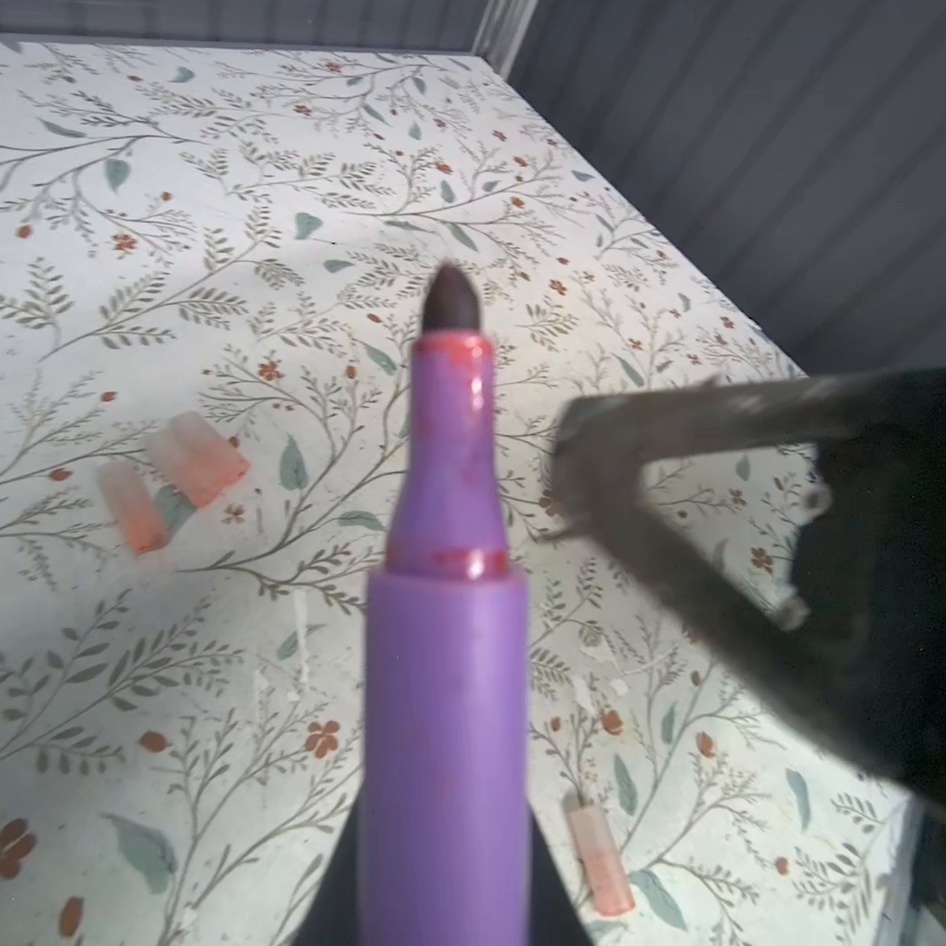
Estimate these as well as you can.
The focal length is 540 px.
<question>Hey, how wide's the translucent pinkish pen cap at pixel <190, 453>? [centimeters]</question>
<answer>4.0 cm</answer>
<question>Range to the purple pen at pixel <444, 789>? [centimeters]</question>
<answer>4.2 cm</answer>
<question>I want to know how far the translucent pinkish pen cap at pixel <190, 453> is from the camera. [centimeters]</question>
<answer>25.2 cm</answer>
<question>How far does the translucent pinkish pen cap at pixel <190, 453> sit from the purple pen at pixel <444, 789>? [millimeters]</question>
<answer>241 mm</answer>
